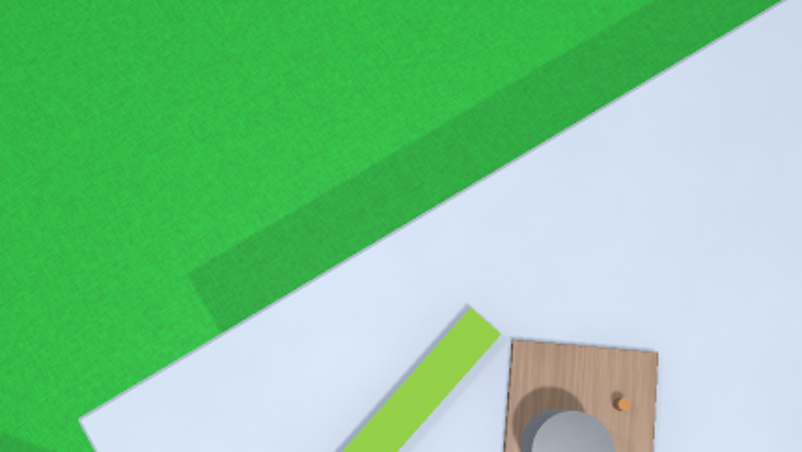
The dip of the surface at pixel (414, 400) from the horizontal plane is 0°.
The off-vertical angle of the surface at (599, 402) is 90°.
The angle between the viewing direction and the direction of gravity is 12°.
